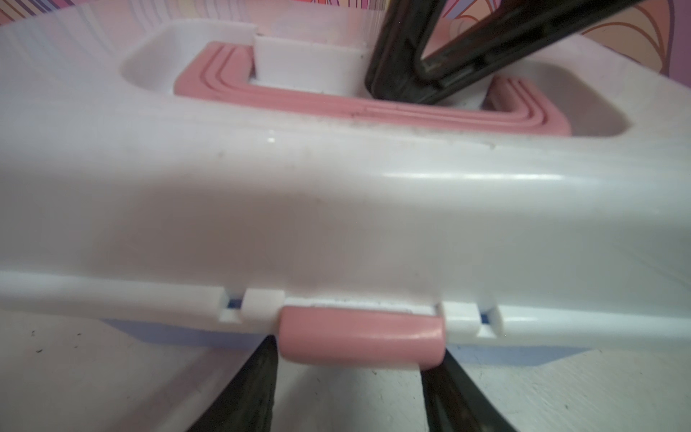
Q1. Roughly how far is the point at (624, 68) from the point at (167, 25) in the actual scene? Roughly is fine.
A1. 16 cm

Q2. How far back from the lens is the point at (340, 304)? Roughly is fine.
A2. 7 cm

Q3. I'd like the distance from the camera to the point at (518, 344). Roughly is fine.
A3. 7 cm

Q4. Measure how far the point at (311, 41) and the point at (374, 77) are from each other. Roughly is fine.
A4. 4 cm

